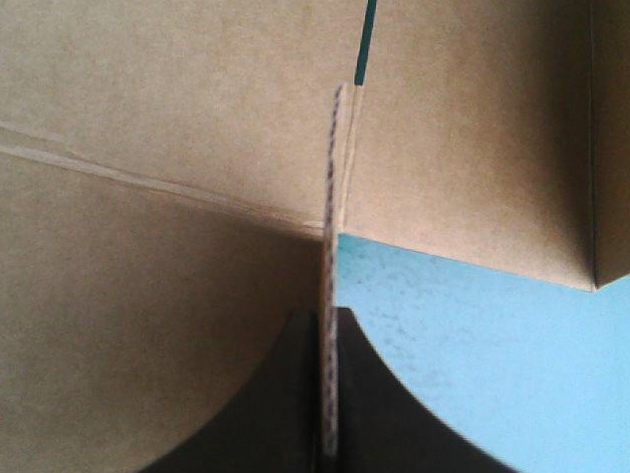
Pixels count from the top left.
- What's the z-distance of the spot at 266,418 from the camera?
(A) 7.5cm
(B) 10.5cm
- A
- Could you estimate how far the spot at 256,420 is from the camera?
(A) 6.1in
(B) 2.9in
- B
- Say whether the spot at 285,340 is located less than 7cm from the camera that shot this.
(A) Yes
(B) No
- B
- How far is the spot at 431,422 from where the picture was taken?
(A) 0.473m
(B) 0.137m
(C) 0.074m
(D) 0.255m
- C
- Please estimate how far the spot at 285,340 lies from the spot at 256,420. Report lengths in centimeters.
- 2.8cm
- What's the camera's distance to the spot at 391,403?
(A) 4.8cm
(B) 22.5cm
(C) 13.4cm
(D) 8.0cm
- D
